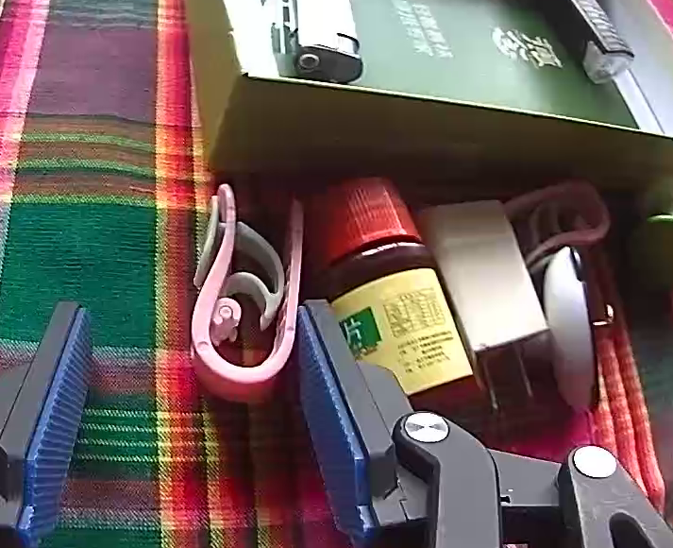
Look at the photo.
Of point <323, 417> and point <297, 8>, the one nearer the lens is point <323, 417>.
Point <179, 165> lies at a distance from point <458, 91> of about 110 millimeters.
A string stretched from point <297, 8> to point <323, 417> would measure 136 millimeters.
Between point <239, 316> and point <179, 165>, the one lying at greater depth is point <179, 165>.
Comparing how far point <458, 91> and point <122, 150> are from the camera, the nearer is point <122, 150>.
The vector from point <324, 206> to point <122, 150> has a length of 56 millimeters.
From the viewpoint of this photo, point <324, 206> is 136 millimeters away.
